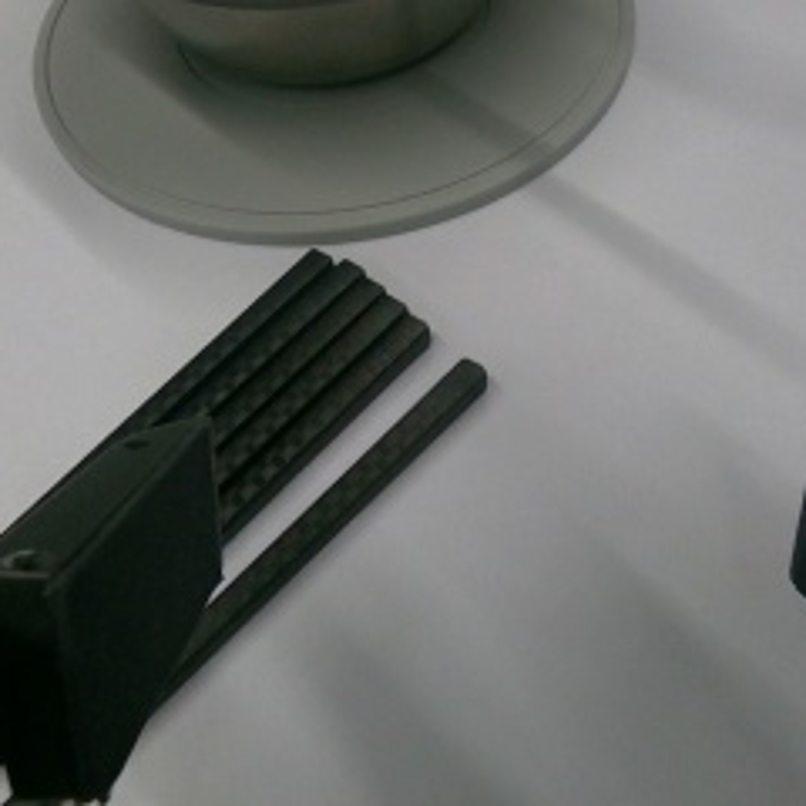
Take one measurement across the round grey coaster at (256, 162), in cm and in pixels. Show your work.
Real size ≈ 13.5 cm
Opposite edges: (48, 122), (596, 122)
Size in pixels = 596 - 48 = 548 px
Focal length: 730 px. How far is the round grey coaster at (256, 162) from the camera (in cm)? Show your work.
Distance from the camera = focal length * real size / size in pixels = 730 * 13.5 / 548 = 18.0 cm
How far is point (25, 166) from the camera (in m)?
0.180
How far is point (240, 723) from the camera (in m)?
0.115
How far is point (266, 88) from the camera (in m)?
0.182
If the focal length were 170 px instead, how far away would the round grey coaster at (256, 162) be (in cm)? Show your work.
Distance from the camera = focal length * real size / size in pixels = 170 * 13.5 / 548 = 4.2 cm
